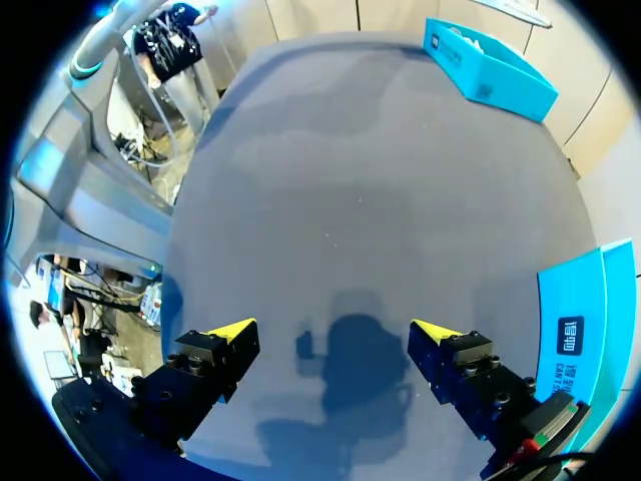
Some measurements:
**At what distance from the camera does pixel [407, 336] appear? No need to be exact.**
~23 centimeters

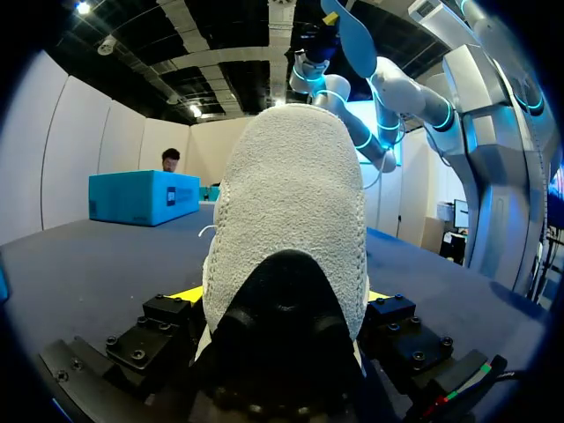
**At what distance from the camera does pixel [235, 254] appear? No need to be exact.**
~6 centimeters

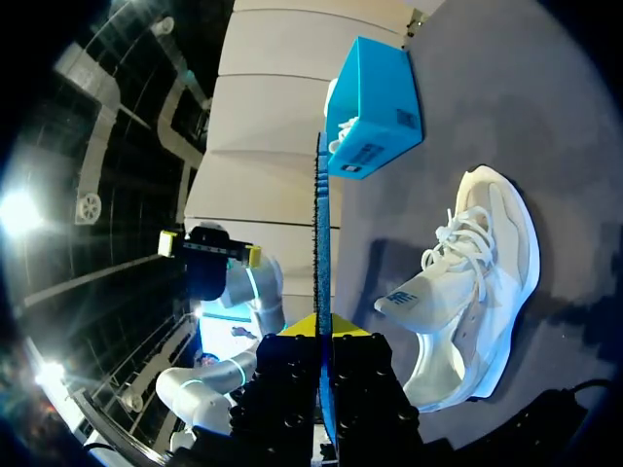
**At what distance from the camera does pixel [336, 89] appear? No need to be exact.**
~56 centimeters

